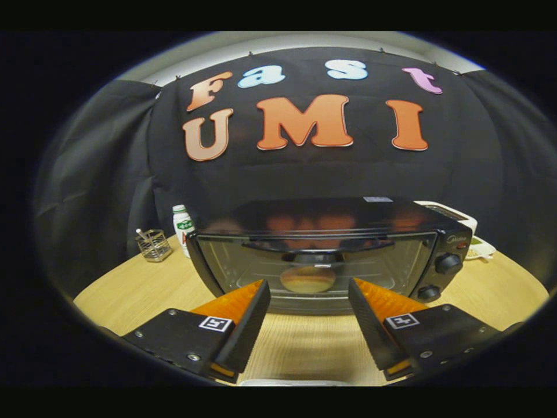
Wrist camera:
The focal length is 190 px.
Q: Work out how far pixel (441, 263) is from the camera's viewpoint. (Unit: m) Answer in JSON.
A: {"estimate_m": 0.150}
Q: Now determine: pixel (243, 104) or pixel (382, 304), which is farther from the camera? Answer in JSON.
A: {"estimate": "pixel (243, 104)"}
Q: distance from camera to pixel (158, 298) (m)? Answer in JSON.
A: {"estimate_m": 0.321}
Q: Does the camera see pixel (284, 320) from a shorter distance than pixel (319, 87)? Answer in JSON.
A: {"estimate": true}
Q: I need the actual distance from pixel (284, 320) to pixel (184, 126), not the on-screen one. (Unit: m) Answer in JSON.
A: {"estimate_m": 0.995}
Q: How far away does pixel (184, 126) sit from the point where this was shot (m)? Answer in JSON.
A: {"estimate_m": 0.794}
